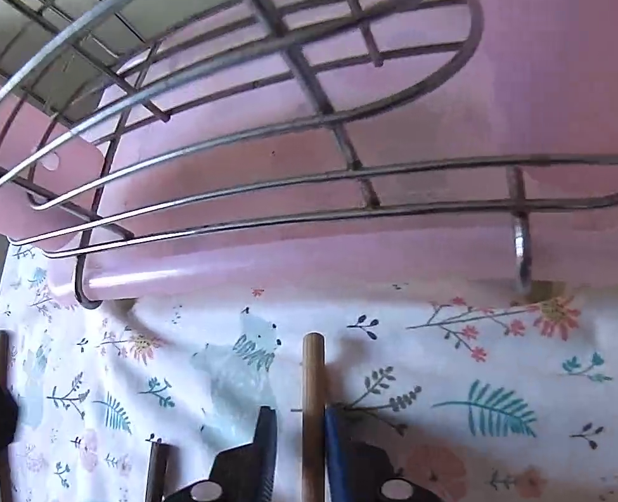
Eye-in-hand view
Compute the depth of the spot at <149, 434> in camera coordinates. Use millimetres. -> Estimated at 144 millimetres.
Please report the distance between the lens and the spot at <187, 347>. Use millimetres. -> 154 millimetres.
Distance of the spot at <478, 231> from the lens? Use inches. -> Depth: 3.7 inches.
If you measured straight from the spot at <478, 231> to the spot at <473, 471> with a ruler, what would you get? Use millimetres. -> Close to 71 millimetres.
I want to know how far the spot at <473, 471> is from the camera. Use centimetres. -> I'd estimate 9.6 centimetres.
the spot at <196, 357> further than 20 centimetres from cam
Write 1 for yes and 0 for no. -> 0
